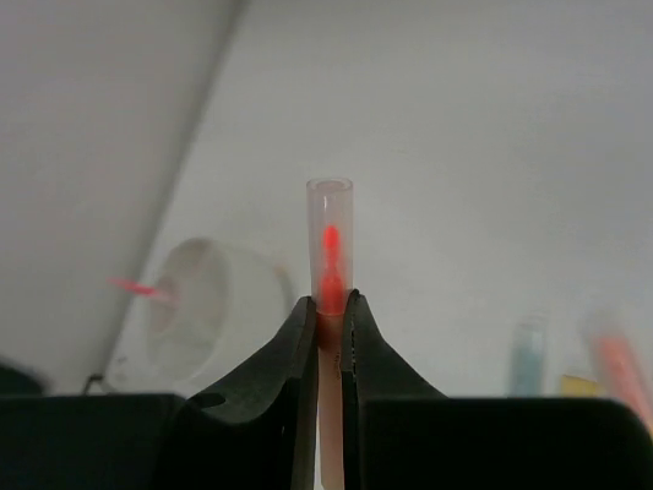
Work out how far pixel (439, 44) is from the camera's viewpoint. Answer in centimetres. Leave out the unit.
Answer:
46.4
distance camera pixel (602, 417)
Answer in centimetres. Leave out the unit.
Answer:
3.2
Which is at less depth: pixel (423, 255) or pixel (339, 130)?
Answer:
pixel (423, 255)
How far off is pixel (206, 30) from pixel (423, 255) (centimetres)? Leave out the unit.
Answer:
55.1
